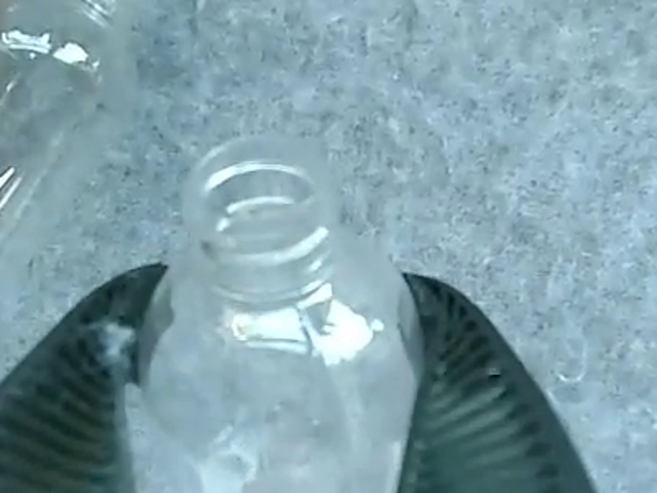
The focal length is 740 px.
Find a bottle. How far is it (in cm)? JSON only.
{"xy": [280, 340], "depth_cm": 10.1}
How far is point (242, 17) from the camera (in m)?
0.194
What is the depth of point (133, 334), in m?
0.105
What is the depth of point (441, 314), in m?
0.108
